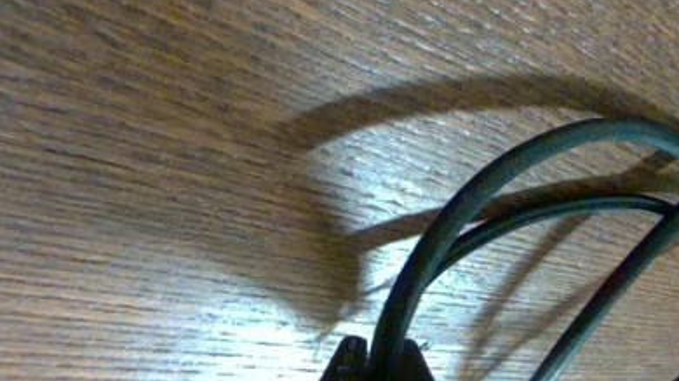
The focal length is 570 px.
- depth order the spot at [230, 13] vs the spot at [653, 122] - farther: the spot at [653, 122]
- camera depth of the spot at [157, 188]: 0.079 metres
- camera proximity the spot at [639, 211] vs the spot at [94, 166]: the spot at [94, 166]
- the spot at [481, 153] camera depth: 0.092 metres
